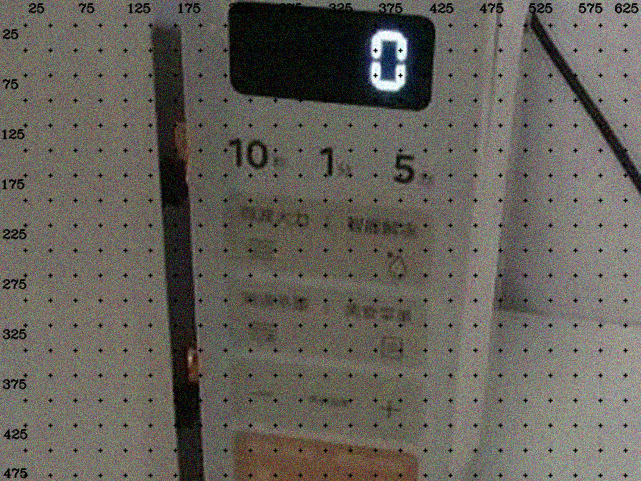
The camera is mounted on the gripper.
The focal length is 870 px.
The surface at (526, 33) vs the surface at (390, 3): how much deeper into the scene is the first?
Approximately 29 cm.
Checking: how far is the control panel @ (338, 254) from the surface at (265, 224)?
roughly 2 cm
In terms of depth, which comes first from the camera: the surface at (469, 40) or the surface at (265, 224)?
It's the surface at (469, 40).
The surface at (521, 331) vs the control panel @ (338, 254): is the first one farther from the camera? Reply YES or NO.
YES.
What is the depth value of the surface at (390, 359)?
It's about 26 cm away.
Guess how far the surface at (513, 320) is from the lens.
The depth is 56 cm.
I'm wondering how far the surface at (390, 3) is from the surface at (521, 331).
Roughly 37 cm.
